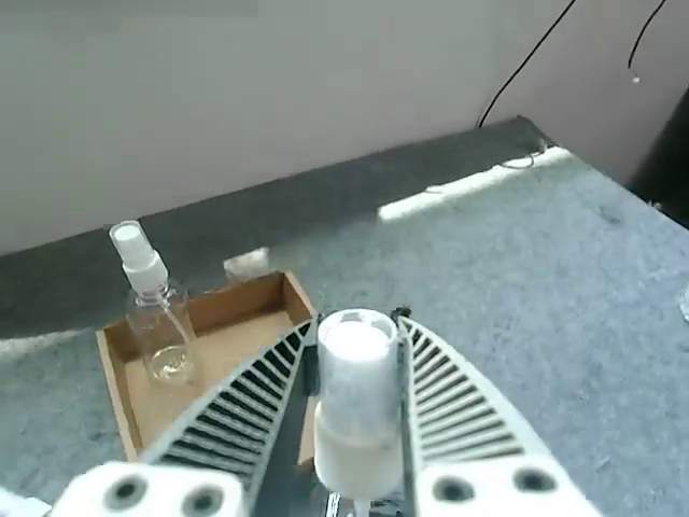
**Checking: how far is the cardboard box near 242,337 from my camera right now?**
About 40.5 centimetres from the camera.

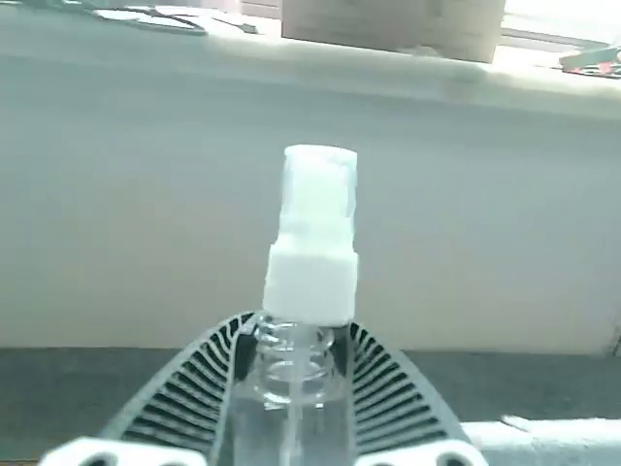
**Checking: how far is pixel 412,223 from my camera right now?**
About 37.9 centimetres from the camera.

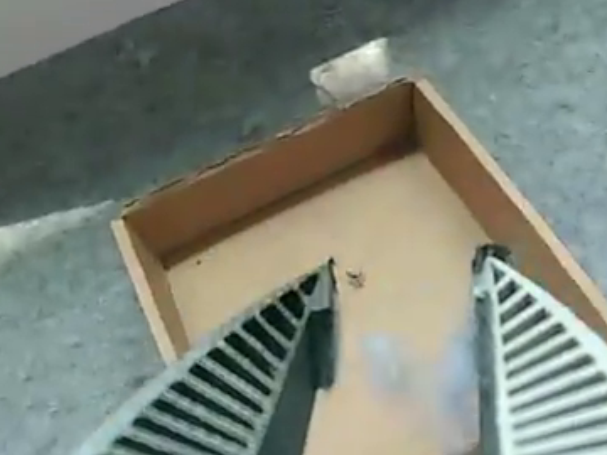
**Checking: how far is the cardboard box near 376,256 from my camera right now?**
About 34.6 centimetres from the camera.

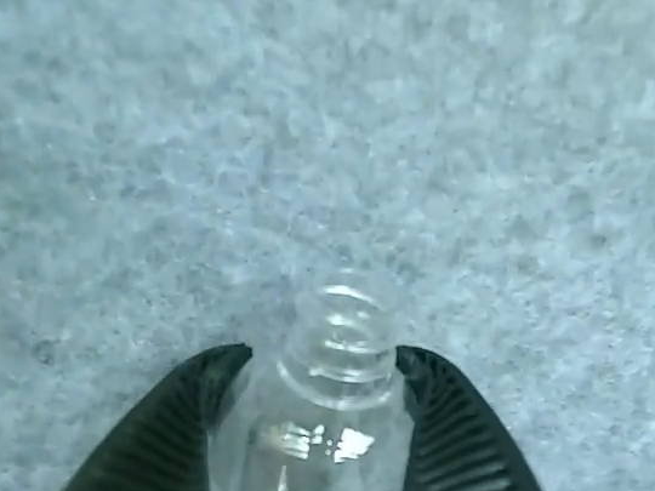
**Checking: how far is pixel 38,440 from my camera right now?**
About 13.3 centimetres from the camera.

